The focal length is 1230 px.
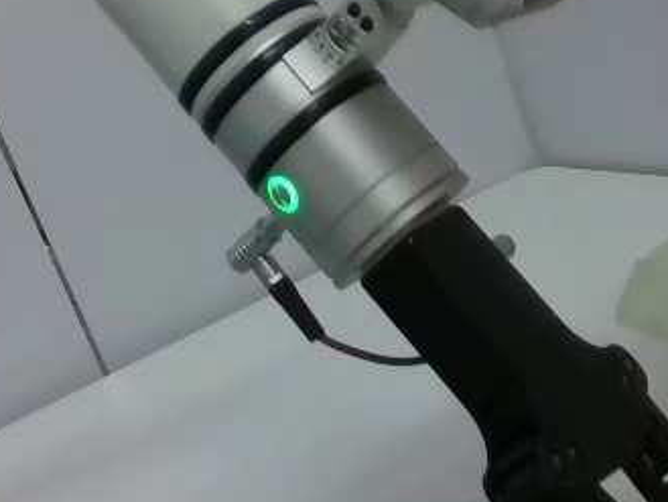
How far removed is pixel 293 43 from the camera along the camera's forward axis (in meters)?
0.39

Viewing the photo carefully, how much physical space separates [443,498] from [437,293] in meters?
0.21

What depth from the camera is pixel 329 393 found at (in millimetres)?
739

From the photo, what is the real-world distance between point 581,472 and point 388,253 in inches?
3.40

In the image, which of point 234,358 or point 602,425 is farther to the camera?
point 234,358

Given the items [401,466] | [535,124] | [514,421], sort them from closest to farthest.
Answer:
[514,421], [401,466], [535,124]

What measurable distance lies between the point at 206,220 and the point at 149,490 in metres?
0.31

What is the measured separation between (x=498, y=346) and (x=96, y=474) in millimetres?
445

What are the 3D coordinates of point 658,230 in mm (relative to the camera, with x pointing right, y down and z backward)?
(210, -13, -794)

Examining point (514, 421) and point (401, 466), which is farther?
point (401, 466)

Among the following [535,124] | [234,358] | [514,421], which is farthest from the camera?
[535,124]

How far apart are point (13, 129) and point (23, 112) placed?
14 millimetres

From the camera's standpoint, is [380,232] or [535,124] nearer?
[380,232]

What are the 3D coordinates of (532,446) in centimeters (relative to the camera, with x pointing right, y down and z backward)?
(5.8, 5.7, -36.3)

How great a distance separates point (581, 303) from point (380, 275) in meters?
0.36

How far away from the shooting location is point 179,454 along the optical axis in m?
0.74

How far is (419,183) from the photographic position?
0.38 metres

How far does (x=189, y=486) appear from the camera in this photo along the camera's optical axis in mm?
684

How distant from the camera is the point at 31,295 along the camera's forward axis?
0.93 metres

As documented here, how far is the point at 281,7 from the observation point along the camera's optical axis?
0.39 metres

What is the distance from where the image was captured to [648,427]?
389 millimetres

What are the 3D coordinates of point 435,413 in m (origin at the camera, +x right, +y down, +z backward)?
(0.054, 0.086, -0.655)

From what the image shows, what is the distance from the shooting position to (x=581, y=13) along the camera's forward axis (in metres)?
0.90
